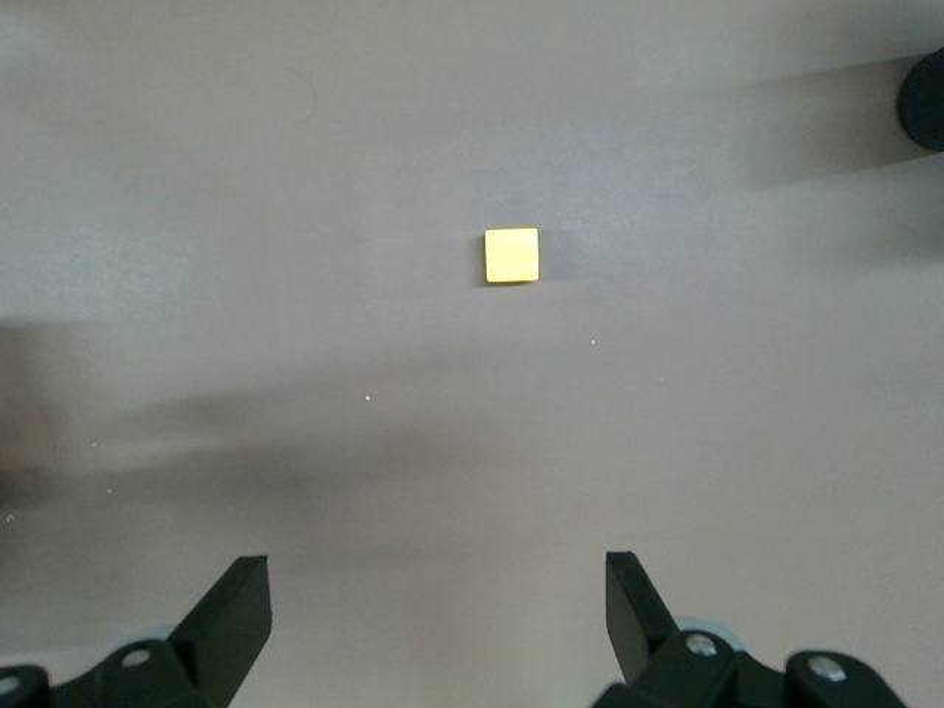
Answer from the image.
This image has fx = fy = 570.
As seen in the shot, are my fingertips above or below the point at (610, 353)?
below
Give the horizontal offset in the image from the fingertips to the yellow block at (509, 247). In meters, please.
right by 0.047 meters
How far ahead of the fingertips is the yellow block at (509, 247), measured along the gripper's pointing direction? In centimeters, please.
39.7 centimeters
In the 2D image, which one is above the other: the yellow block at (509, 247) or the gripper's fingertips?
the yellow block at (509, 247)
